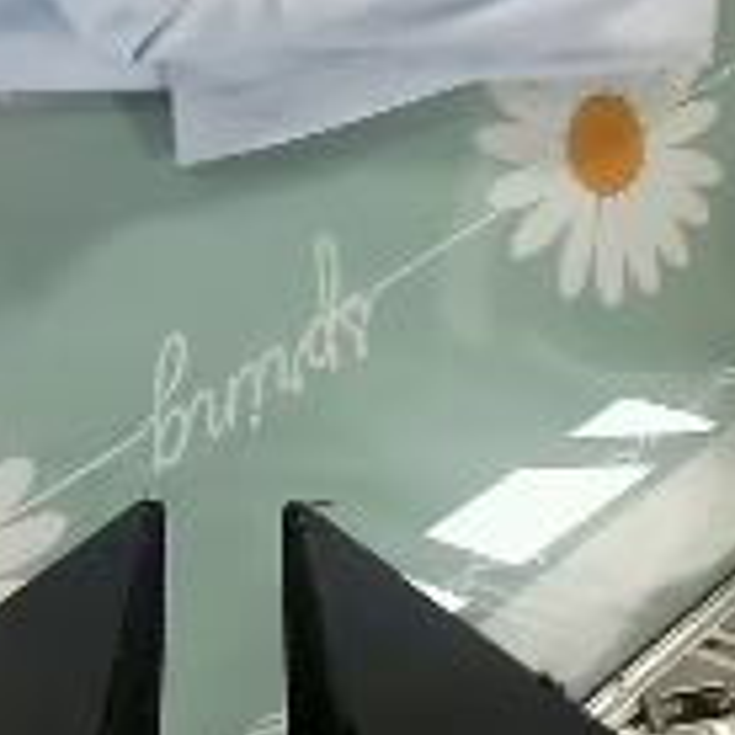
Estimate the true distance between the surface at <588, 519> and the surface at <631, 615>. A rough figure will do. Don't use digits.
Five centimetres.
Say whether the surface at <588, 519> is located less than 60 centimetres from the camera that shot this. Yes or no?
Yes.
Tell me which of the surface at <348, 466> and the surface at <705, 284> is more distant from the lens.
The surface at <705, 284>.
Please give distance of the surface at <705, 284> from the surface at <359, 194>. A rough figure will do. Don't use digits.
Seventeen centimetres.
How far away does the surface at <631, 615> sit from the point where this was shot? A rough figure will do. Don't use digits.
Fifty-two centimetres.
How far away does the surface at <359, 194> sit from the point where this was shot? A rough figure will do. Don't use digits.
Forty-four centimetres.
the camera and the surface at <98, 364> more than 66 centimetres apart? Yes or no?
No.
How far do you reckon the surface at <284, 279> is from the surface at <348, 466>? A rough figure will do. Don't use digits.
Seven centimetres.
